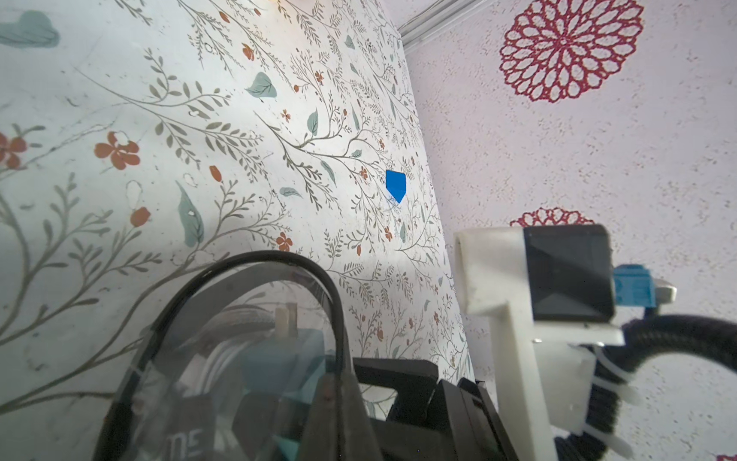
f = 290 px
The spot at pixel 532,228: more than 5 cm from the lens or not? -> Yes
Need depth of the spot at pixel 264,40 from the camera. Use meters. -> Relative to the camera, the spot at pixel 264,40 sits at a depth of 0.222 m.
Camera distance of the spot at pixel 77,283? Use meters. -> Seen from the camera, the spot at pixel 77,283 lies at a depth of 0.098 m.
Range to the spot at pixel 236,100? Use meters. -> From where the picture was taken, the spot at pixel 236,100 is about 0.184 m away.
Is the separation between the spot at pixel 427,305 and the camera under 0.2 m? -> No
